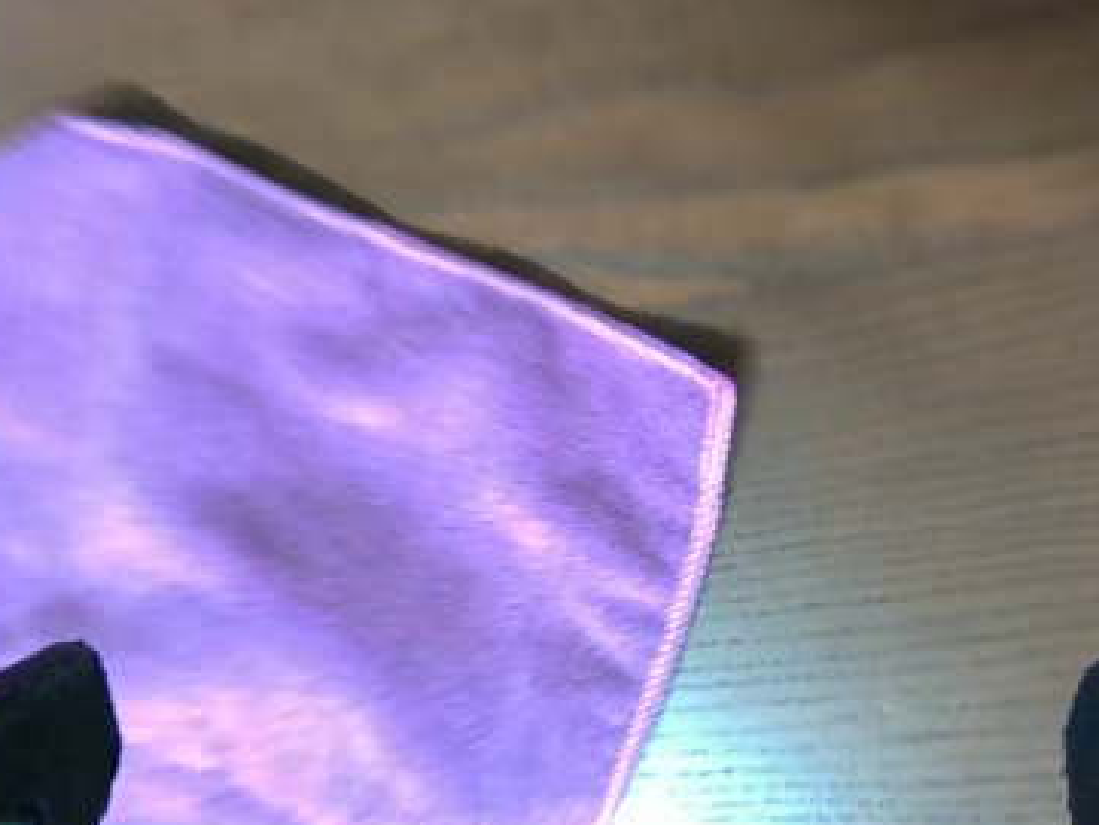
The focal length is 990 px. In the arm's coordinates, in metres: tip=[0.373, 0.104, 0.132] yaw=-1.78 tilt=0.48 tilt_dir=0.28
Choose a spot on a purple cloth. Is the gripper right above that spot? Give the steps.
Purple cloth: at (141, 412)
Where the gripper would land: (730, 512)
Error right in the image ≈ -0.162 m
Error up in the image ≈ 0.021 m
Image right, in the arm's axes = (cos(yaw), sin(yaw)) = (cos(-1.78), sin(-1.78)) = (-0.208, -0.978)
Image up, in the arm's axes = (-sin(yaw), cos(yaw)) = (0.978, -0.208)
Move = error right * image right + error up * image up = -0.162 * (-0.208, -0.978) + 0.021 * (0.978, -0.208) = (0.054, 0.154) m
Goal = tip + move = (0.373, 0.104) + (0.054, 0.154) = (0.427, 0.258) m
Distance to move = sqrt(0.054^2 + 0.154^2) = 0.163 m
Lined up (within 0.02 m)? 0.163 >= 0.02, so no
